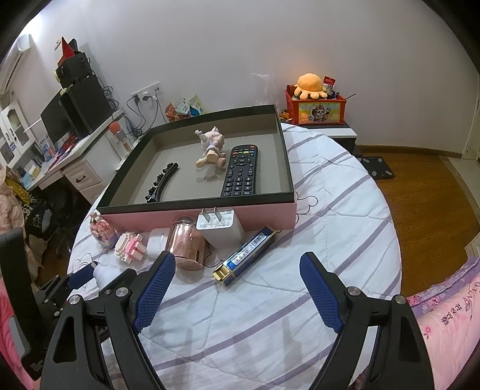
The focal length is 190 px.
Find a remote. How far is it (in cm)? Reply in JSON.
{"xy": [239, 183], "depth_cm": 24.4}
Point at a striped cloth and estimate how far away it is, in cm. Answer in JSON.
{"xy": [259, 333], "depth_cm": 14.3}
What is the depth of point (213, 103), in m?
1.073
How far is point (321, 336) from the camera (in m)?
0.126
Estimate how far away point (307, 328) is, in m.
0.136
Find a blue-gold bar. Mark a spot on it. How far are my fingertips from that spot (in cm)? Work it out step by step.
Where the fingertips would meet: at (237, 256), depth ≈ 12.9 cm
Blue-gold bar: at (244, 257), depth ≈ 18.3 cm
Forward = object depth - fingertip depth = 18.3 - 12.9 = 5.4 cm
Right of the fingertips ≈ 0.7 cm
Down from the fingertips ≈ 1.6 cm
Straight-line distance = sqrt(forward^2 + right^2 + down^2) = sqrt(5.4^2 + 0.7^2 + 1.6^2) = 5.7 cm
